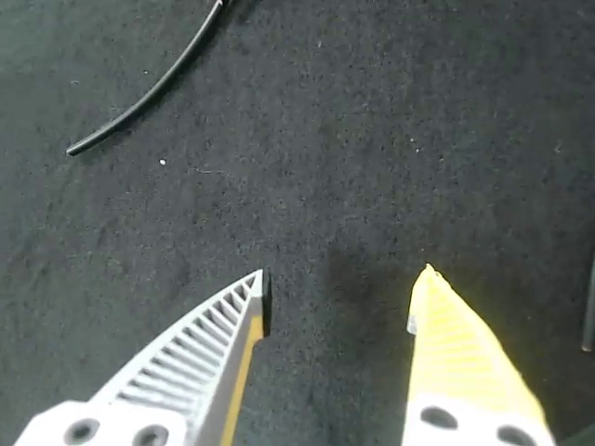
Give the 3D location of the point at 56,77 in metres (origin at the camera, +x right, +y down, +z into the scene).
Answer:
(-0.110, -0.067, 0.201)

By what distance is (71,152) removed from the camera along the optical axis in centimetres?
18.9

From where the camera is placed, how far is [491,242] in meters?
0.130

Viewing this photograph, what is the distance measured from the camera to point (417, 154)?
0.461 ft

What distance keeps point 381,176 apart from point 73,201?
134 mm

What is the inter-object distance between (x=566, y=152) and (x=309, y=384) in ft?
0.355

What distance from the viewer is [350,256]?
0.470ft

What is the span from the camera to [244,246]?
0.157 meters

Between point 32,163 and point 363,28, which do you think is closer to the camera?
point 363,28

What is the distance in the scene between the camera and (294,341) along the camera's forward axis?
0.146 m

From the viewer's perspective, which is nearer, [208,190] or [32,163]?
[208,190]

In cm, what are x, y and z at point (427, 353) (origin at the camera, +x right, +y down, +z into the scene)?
(3.1, 3.0, 9.4)

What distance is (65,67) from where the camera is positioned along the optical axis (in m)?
0.200

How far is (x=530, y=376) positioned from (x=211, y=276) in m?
0.108

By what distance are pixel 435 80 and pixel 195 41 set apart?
97 mm

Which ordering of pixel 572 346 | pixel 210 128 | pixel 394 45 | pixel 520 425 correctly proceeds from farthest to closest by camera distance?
1. pixel 210 128
2. pixel 394 45
3. pixel 572 346
4. pixel 520 425

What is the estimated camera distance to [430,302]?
107 millimetres

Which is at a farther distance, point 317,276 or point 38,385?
point 38,385

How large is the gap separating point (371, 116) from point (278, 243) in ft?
0.182

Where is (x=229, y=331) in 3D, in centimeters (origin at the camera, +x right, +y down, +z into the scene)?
(-1.4, 2.7, 10.2)

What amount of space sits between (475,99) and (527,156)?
24 millimetres

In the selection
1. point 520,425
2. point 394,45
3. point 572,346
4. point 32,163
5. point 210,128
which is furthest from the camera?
point 32,163

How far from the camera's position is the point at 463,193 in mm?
134
